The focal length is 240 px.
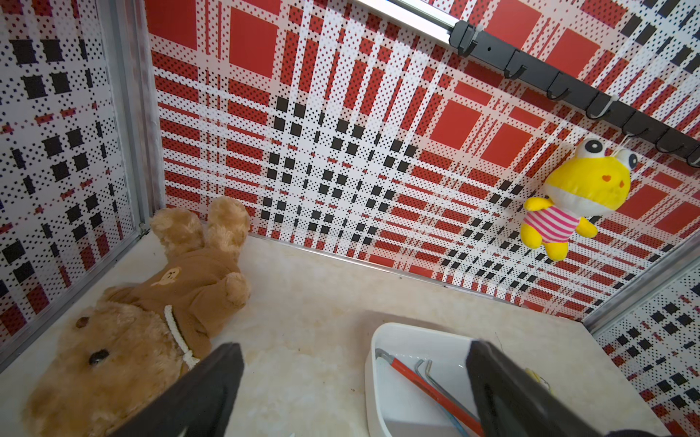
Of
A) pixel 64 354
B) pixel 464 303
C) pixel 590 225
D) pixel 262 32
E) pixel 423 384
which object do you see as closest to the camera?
pixel 64 354

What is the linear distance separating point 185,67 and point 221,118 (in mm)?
84

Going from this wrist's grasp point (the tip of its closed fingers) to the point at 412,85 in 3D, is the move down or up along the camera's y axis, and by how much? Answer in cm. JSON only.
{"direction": "up", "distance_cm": 25.8}

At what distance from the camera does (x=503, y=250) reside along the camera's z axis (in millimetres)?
642

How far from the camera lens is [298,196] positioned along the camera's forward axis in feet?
1.791

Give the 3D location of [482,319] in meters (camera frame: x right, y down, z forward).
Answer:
(0.318, 0.239, 0.599)

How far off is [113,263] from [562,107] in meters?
0.858

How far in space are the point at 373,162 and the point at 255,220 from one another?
30.6 cm

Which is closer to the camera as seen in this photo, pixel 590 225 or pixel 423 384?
pixel 423 384

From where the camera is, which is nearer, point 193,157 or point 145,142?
point 145,142

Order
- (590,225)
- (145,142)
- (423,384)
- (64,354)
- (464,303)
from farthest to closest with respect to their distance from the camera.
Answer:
(464,303) > (590,225) > (145,142) > (423,384) > (64,354)

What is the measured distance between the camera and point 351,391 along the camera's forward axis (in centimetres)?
37.0

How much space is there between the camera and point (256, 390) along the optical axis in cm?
33.1

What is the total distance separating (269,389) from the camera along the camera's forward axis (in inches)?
13.23

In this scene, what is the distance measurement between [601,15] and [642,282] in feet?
2.177

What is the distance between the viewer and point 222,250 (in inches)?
14.37

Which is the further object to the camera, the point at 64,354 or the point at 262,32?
the point at 262,32

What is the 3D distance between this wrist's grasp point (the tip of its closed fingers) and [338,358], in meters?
0.352

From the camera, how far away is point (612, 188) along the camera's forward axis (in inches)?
16.03

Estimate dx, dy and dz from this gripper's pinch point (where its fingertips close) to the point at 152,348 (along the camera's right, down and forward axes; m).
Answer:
(-0.205, 0.078, 0.156)

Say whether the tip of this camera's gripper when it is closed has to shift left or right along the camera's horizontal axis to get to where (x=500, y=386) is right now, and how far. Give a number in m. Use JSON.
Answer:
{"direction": "right", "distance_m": 0.046}

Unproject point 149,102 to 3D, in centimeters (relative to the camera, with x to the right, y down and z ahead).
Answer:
(-34.9, -18.2, 42.0)

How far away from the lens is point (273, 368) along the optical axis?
359 mm

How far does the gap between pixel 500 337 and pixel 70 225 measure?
837 mm

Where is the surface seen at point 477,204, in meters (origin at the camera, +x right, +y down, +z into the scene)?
(0.287, -0.023, 0.563)

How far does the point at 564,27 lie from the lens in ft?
1.218

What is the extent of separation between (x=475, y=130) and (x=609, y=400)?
0.621 meters
